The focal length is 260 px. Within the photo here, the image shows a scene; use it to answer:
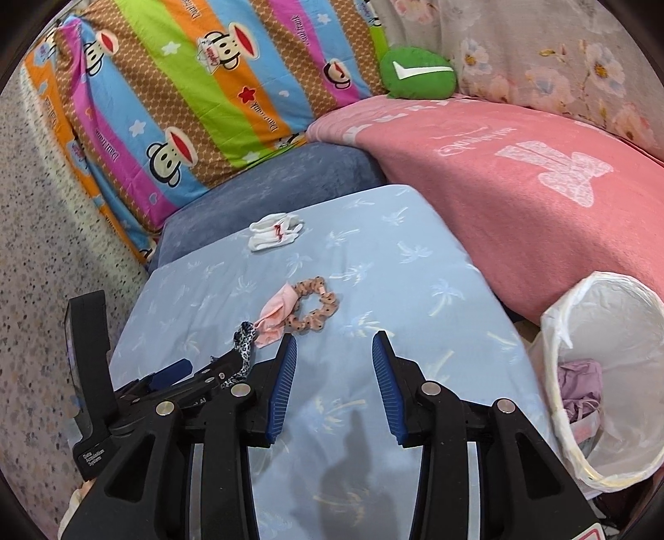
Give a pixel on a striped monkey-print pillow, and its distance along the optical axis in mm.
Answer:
[199,92], 619 mm

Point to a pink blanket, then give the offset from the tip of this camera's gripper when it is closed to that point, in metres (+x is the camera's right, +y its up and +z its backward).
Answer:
(519, 187), offset (0.282, 0.177, -0.170)

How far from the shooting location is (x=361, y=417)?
200mm

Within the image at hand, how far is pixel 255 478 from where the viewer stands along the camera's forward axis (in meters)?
0.18

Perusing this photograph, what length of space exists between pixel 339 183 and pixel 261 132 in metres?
0.43

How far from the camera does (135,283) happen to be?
75.6cm

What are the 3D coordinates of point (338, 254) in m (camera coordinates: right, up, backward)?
(0.007, 0.037, -0.368)

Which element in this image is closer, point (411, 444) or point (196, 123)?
point (411, 444)

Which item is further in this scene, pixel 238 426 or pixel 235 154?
pixel 235 154

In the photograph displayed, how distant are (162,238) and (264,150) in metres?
0.53

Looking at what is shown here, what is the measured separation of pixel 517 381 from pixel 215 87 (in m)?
1.06

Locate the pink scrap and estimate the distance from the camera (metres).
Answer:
[275, 314], 0.294 metres

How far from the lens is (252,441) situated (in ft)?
0.21

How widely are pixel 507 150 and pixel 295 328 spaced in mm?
493

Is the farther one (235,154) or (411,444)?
(235,154)

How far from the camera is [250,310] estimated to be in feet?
1.12

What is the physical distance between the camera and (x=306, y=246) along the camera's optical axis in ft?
1.33

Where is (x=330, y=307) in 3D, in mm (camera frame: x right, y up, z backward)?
(-3, -31, -292)

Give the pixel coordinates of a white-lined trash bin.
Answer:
[602,374]

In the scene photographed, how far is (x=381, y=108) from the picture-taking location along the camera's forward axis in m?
0.83

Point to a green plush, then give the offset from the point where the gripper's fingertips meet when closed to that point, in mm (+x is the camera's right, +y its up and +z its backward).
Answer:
(417, 73), offset (366, 939, -683)

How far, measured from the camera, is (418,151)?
482mm
